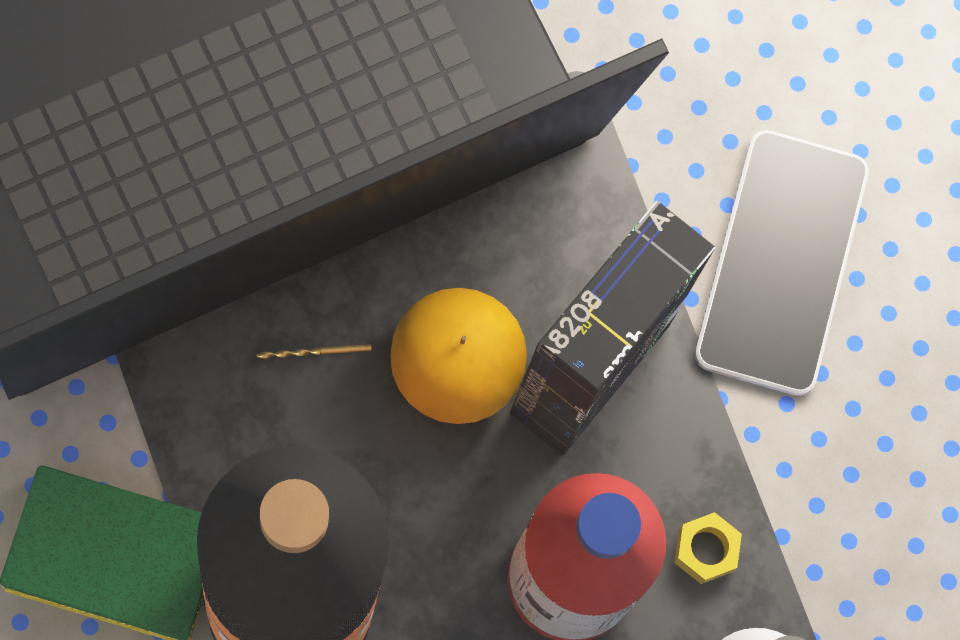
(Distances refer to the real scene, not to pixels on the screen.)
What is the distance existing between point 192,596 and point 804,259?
385mm

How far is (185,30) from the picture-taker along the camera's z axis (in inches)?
64.66

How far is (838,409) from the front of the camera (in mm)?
1633

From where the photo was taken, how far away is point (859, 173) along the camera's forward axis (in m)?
1.655

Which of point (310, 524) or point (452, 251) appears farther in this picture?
point (452, 251)

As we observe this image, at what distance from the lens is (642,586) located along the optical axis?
4.806 feet

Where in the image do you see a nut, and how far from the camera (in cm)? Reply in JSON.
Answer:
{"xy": [722, 533], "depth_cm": 159.7}

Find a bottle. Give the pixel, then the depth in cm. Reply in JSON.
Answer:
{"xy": [586, 557], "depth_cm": 143.8}

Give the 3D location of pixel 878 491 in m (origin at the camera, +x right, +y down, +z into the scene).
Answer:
(0.218, 0.094, 1.625)

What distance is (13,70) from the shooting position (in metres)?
1.631

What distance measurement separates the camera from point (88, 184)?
5.308 feet

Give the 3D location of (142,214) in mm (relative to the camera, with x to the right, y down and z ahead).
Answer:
(-184, -57, 1616)

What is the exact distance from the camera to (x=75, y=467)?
159.7 centimetres

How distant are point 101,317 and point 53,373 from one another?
14.7 centimetres

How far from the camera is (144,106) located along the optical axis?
5.348ft

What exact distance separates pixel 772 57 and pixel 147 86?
351 millimetres

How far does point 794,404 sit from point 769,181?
0.125 m
